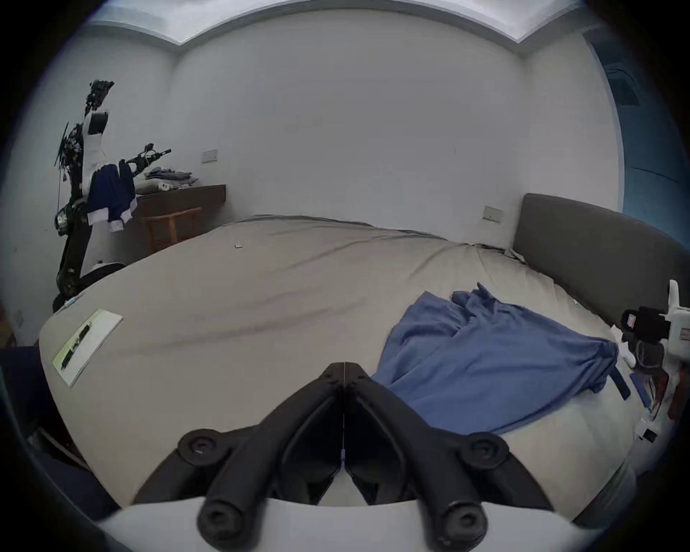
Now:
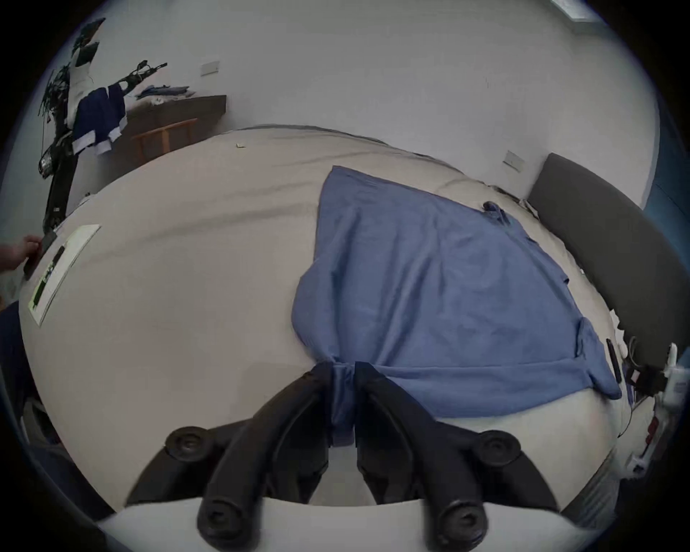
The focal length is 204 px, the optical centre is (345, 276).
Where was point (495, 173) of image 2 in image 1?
[477, 232]
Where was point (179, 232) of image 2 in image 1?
[193, 340]
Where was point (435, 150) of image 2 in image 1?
[417, 223]
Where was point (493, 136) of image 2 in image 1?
[469, 196]
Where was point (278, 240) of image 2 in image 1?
[269, 352]
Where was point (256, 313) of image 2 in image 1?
[254, 408]
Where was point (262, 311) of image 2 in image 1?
[258, 407]
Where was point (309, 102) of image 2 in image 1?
[300, 192]
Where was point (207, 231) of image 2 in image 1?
[215, 341]
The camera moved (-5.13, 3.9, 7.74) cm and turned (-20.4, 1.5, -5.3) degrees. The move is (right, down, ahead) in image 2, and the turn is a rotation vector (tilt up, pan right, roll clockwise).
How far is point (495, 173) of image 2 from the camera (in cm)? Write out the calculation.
In image 1: (477, 232)
Lens distortion: too large to triangulate
Depth ≈ 102.4 cm
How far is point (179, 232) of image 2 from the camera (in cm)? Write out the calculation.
In image 1: (193, 340)
Lens distortion: too large to triangulate
Depth ≈ 19.9 cm
